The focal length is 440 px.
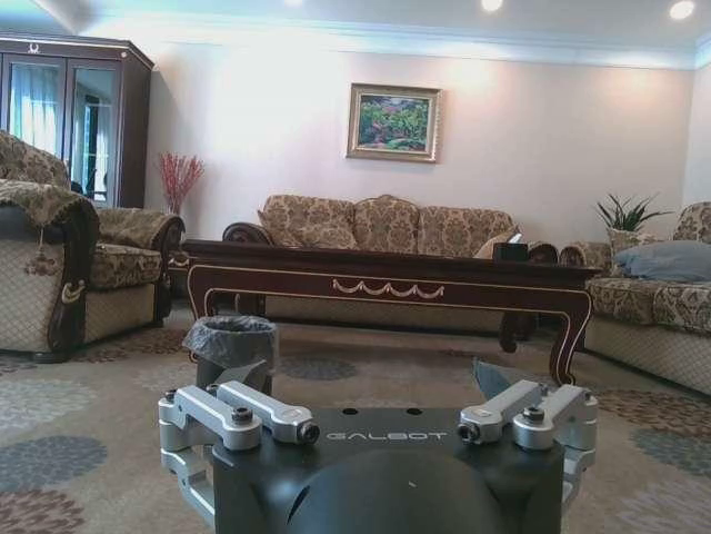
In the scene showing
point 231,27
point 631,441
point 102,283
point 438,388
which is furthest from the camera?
point 231,27

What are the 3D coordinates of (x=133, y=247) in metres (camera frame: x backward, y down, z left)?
(-2.301, -0.118, 1.148)

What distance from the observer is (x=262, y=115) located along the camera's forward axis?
150.69 inches

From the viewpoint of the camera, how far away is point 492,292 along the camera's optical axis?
1766 mm

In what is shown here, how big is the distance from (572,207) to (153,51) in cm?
394.2

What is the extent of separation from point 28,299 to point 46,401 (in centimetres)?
51.6

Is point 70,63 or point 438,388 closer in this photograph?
point 438,388

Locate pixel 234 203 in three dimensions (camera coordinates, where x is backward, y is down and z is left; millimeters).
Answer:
(-3855, -591, 1019)

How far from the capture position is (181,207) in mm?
3843

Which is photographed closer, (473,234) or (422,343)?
(422,343)

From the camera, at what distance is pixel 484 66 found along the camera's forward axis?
3782mm

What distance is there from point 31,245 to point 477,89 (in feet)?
11.491

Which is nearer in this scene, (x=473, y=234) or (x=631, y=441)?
(x=631, y=441)

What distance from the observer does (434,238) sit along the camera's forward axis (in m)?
3.476

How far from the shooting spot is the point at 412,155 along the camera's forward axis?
12.457ft

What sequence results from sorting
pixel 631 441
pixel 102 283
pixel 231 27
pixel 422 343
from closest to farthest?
pixel 631 441, pixel 102 283, pixel 422 343, pixel 231 27

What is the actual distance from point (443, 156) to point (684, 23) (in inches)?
83.42

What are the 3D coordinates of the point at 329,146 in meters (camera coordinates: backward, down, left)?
(-3.824, -1.084, 0.181)

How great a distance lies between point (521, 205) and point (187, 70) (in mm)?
3178

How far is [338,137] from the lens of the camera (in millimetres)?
3819

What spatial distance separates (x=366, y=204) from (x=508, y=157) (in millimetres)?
1338

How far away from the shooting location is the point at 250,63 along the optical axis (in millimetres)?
3817

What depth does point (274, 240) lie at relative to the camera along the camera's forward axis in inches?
118.67
